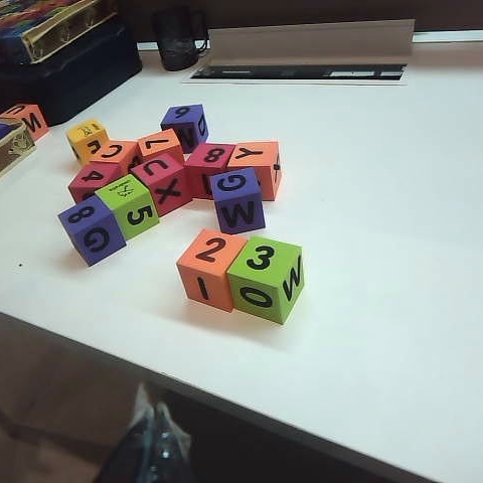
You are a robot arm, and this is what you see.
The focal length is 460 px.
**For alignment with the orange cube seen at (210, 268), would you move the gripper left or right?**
right

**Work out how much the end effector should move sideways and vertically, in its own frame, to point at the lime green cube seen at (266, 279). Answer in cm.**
6.3 right; 14.7 down

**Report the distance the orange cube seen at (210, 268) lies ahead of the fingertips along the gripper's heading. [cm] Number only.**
27.2

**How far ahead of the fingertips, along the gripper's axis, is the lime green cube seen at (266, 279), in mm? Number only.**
249

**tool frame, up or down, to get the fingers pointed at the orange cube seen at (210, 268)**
down

